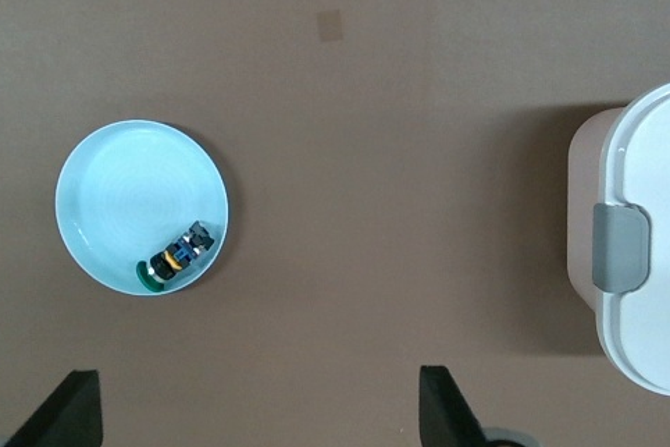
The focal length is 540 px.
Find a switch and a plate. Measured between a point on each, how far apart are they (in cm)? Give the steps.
Switch: pixel (173, 256), depth ≈ 53.7 cm
Plate: pixel (127, 202), depth ≈ 57.7 cm
Gap across the image ≈ 7.8 cm
Depth gap = 57.7 - 53.7 = 4.0 cm
Distance = √(gap across the image² + depth gap²) = √(7.8² + 4.0²) = 8.8 cm
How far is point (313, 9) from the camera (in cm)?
53.1
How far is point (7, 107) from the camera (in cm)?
57.7
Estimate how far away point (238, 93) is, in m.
0.55
